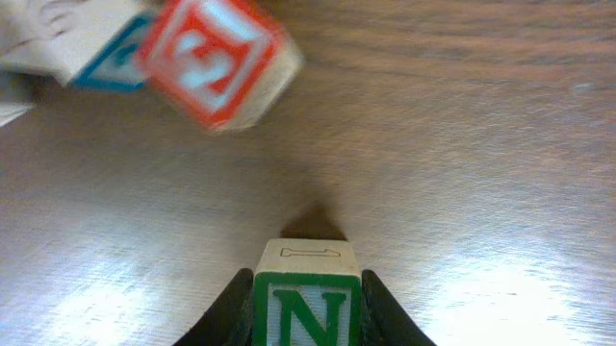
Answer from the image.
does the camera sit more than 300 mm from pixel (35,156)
no
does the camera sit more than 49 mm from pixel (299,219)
yes
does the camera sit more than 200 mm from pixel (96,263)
no
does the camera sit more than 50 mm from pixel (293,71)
yes
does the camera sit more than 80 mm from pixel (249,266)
yes
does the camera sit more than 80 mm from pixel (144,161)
yes
